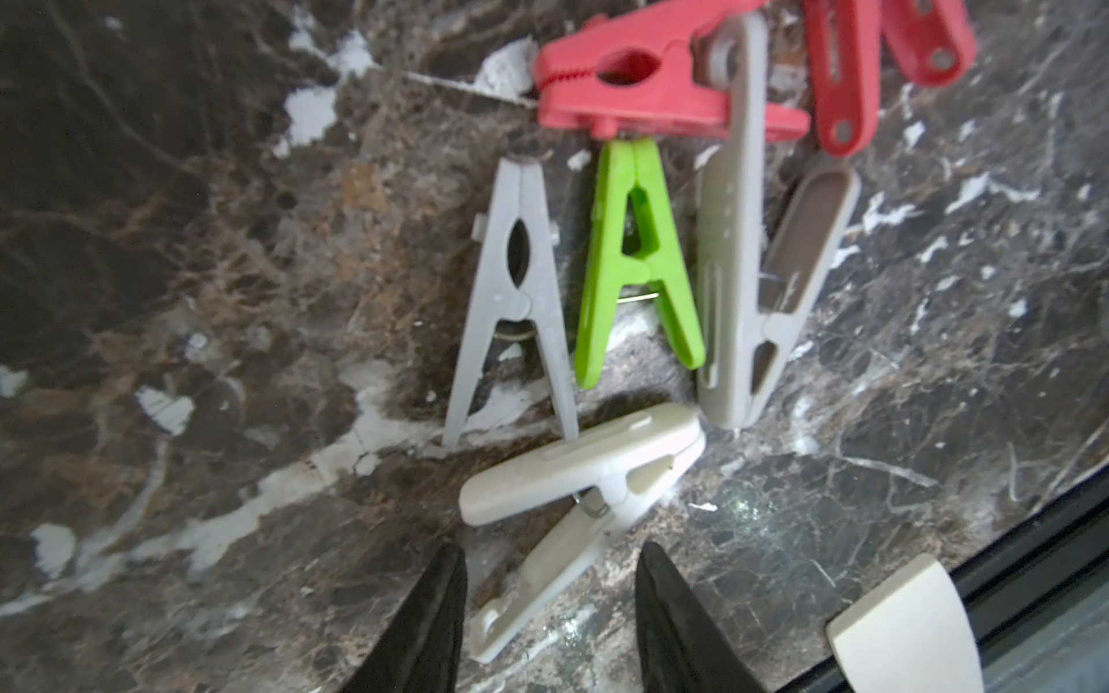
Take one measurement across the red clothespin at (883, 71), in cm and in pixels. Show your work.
Real size ≈ 3.3 cm
Edges: (813, 79), (972, 62)
Size in the image = √((972 − 813)² + (79 − 62)²) = 160 px
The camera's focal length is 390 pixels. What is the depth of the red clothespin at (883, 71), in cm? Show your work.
Distance = focal length × real size ÷ size in the image = 390 × 3.3 ÷ 160 = 8.0 cm
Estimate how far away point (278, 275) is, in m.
0.077
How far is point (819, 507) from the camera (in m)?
0.124
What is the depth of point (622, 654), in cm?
12.4
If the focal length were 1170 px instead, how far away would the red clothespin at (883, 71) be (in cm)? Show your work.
Distance = focal length × real size ÷ size in the image = 1170 × 3.3 ÷ 160 = 24.1 cm
